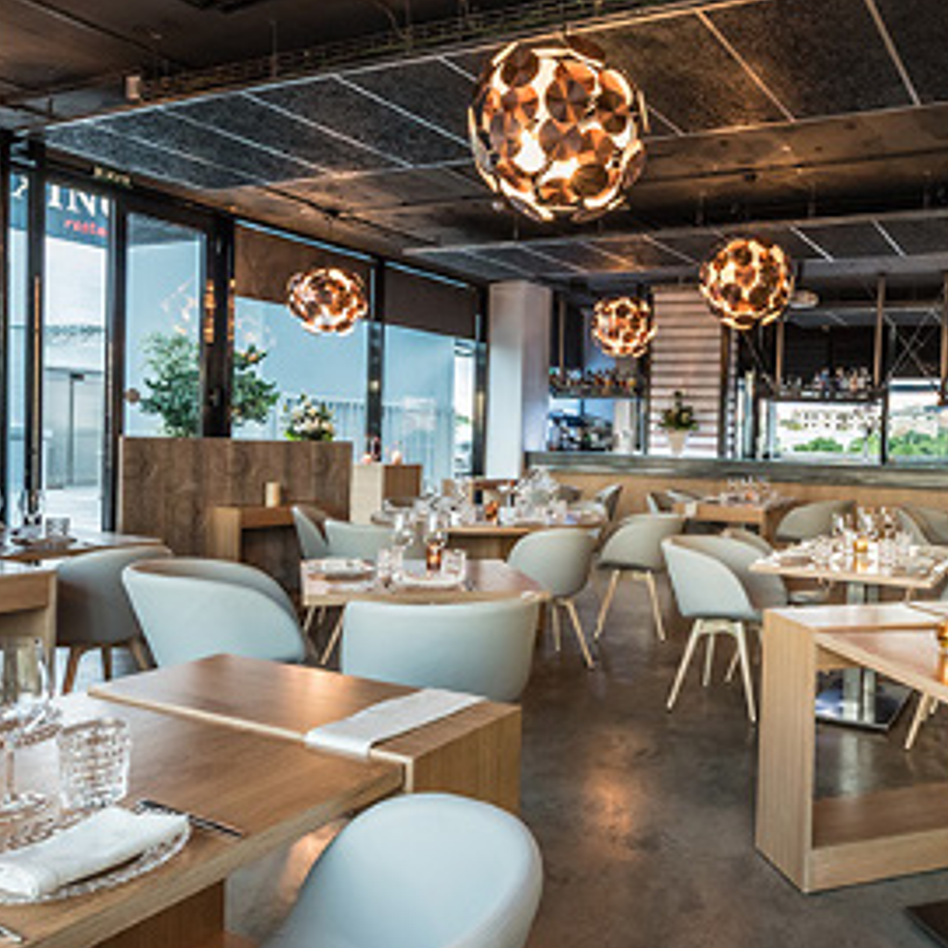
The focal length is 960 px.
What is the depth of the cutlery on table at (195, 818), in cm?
148.0
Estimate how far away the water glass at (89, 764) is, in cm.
154.2
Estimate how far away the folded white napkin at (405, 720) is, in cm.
194.1
